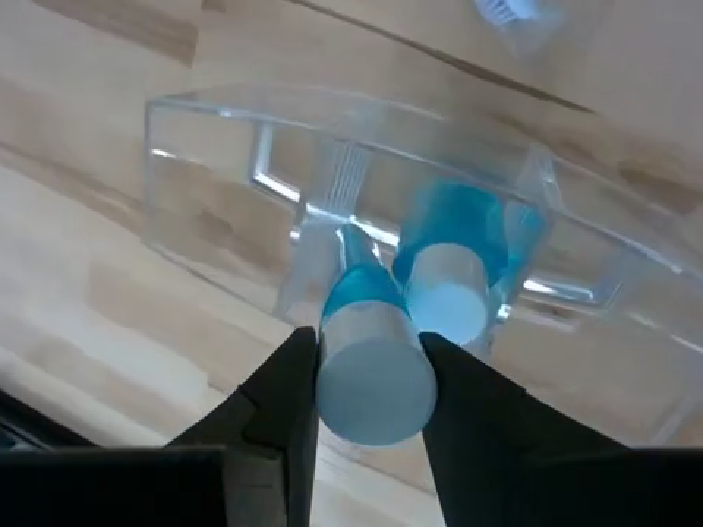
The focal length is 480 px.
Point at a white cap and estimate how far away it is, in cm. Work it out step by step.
Pixel: (444, 290)
Endpoints: (409, 279), (487, 304)
Apparent span = √((487 − 409)² + (304 − 279)²) = 82 px
Actual span ≈ 2.7 cm
Depth = focal length × actual span / apparent span = 480 × 2.7 / 82 = 15.8 cm
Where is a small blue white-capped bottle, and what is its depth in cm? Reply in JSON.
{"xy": [375, 379], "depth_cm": 8.1}
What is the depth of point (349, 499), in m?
0.280
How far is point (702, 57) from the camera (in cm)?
14.3
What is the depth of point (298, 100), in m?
0.204
